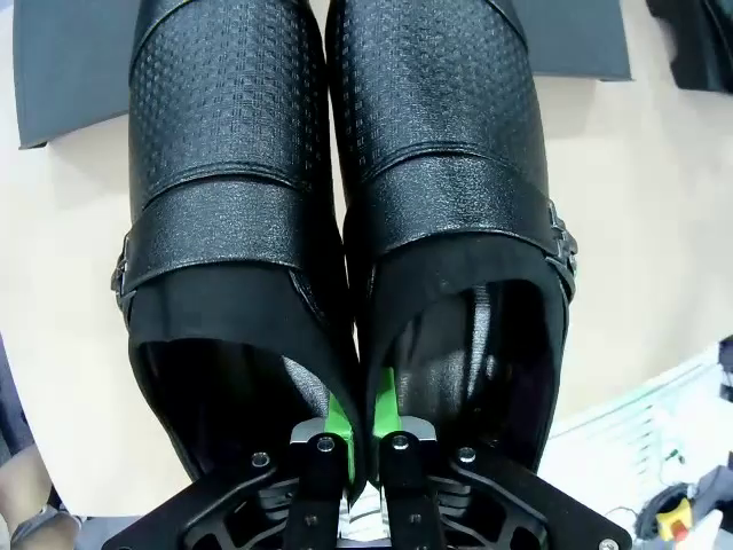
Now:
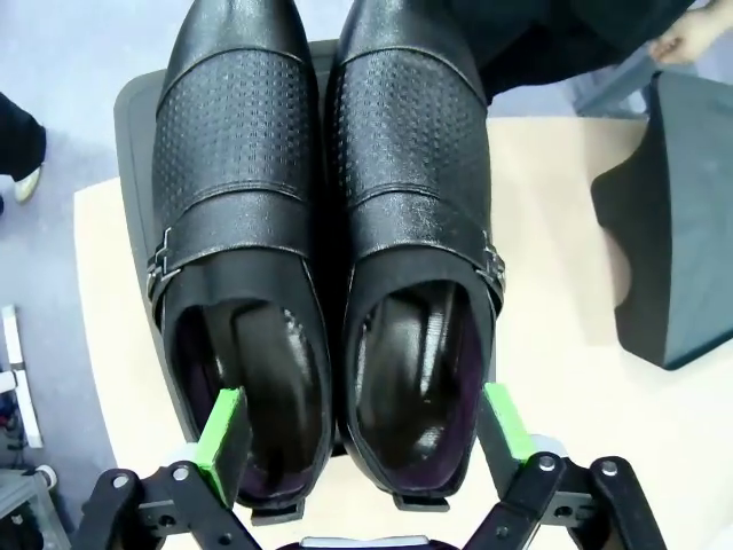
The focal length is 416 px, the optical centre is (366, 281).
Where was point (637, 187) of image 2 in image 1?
out of view
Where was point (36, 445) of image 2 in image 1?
out of view
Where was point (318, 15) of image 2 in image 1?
out of view
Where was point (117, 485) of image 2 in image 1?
on the gripper
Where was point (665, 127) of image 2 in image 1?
out of view
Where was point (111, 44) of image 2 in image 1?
out of view
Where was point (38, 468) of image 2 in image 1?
out of view
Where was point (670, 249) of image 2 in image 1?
out of view
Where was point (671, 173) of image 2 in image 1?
out of view
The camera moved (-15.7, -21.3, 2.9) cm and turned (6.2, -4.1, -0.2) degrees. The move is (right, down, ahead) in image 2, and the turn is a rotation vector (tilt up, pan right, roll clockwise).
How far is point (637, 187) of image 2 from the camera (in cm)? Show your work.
In image 1: out of view, so can't triangulate
Depth ≈ 29.3 cm
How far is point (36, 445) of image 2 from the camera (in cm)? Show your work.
In image 1: out of view, so can't triangulate
Depth ≈ 104.7 cm
